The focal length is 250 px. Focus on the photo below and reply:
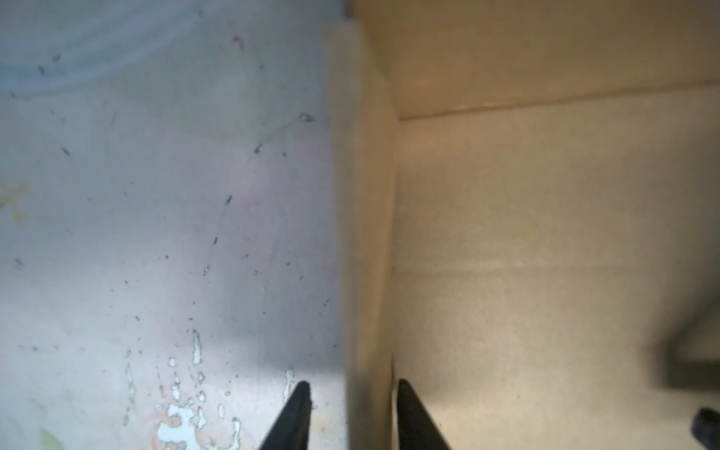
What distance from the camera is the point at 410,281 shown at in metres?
0.096

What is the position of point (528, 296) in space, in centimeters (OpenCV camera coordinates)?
(6.4, 1.7, 9.1)

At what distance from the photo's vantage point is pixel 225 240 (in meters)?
0.106

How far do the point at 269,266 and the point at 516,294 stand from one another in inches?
3.76

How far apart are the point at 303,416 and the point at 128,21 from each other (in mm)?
147

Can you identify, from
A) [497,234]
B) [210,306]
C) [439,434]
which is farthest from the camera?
[210,306]

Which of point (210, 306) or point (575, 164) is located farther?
point (210, 306)

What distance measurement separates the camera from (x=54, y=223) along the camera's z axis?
0.118 m

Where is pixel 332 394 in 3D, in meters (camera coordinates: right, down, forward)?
(-0.008, 0.061, 0.111)

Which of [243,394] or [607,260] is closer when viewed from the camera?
[607,260]

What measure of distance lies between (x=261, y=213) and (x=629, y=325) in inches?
5.49

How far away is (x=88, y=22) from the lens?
97 mm

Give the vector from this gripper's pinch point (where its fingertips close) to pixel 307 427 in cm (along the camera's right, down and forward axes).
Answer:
(-1.4, 0.7, -0.8)

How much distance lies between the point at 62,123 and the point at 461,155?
0.162 m

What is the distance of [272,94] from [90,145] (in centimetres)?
8.4

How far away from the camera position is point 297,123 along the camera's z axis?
93mm

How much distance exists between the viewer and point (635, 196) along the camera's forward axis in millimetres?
81

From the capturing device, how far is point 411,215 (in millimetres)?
92

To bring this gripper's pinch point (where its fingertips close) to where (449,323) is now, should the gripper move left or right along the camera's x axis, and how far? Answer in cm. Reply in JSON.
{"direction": "right", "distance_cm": 3.9}

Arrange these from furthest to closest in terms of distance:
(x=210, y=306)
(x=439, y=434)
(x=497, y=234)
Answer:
(x=210, y=306) → (x=497, y=234) → (x=439, y=434)

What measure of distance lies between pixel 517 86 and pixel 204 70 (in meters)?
0.109

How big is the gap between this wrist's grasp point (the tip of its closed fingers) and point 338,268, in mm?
43

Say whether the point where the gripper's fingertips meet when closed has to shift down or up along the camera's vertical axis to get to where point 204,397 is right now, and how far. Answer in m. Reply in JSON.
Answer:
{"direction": "down", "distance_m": 0.018}

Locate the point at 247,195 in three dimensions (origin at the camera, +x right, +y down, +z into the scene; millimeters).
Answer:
(-41, -19, 101)

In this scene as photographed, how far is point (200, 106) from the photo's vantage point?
9.7 centimetres

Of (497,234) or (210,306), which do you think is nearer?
(497,234)

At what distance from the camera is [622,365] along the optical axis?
9.1 cm
